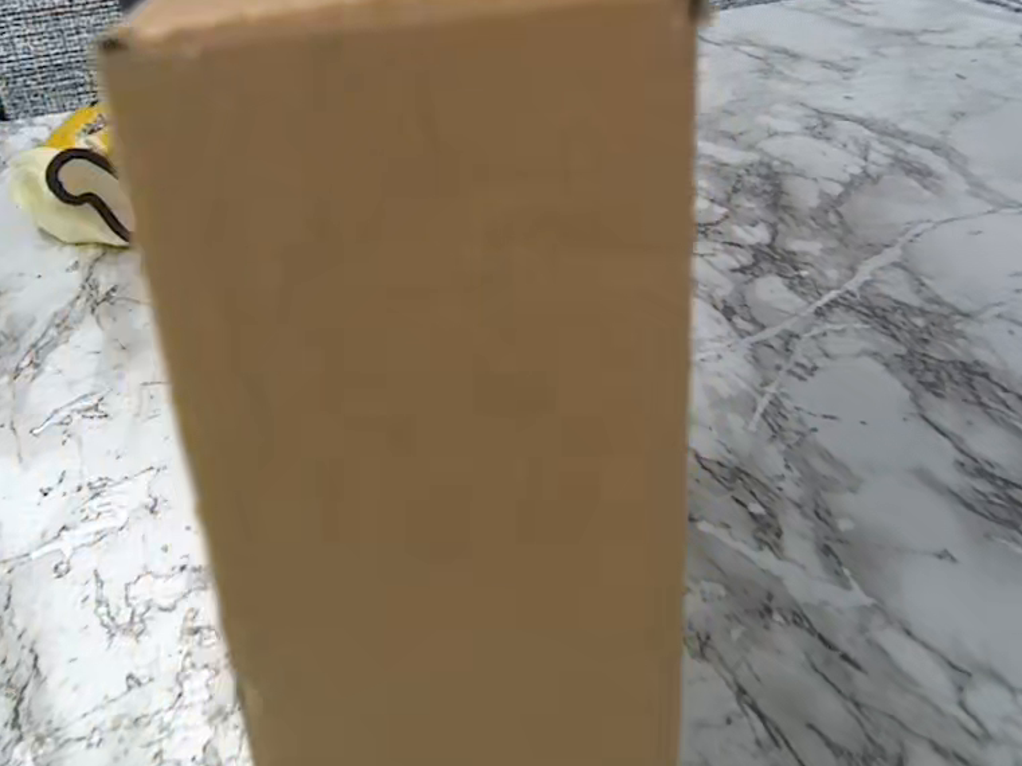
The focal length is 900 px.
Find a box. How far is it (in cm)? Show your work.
Pixel: (441, 462)
Endpoints: (156, 326), (691, 355)
Span in pixels = sqrt((691 - 156)^2 + (355 - 326)^2) = 536 px
Physical span ≈ 4.9 cm
Distance = focal length * physical span / span in pixels = 900 * 4.9 / 536 = 8.2 cm
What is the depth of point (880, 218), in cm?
40.1
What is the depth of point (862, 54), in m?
0.58
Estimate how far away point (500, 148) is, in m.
0.08
